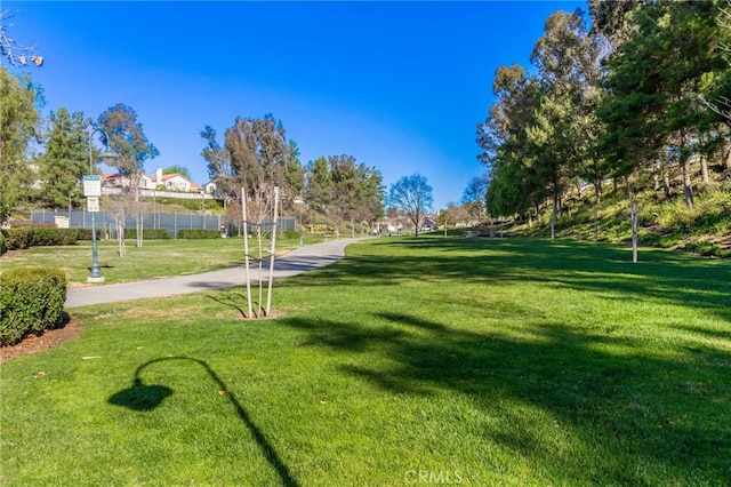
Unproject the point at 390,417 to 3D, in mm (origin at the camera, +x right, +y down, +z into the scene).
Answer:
(182, 1288, 3035)

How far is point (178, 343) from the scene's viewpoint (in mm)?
5281

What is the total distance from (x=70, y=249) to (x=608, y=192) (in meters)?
42.5

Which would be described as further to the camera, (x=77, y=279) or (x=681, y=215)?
(x=681, y=215)

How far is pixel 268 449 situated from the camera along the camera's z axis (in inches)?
105

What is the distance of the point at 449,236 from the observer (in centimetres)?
5341

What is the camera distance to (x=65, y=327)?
20.7ft

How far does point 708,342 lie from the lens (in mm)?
4566

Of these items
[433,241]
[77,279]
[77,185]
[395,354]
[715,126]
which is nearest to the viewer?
[395,354]

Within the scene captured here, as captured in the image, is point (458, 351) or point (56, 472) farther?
point (458, 351)

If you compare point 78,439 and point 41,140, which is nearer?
point 78,439

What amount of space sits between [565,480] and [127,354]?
15.4ft

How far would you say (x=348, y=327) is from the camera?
5.91 m

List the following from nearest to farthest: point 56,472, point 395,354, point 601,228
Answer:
1. point 56,472
2. point 395,354
3. point 601,228

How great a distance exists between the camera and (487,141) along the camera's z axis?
56.5 m

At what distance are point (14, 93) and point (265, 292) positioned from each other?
2448 centimetres

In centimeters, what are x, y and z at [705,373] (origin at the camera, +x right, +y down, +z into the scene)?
(304, 116, 367)

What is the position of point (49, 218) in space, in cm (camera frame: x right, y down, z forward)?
(-3617, -281, 4703)

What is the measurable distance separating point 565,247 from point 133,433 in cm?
2270

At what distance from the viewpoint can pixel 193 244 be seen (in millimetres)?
34656

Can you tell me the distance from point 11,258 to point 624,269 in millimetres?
22795

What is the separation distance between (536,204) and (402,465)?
148 ft

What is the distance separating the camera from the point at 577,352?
4.40 meters
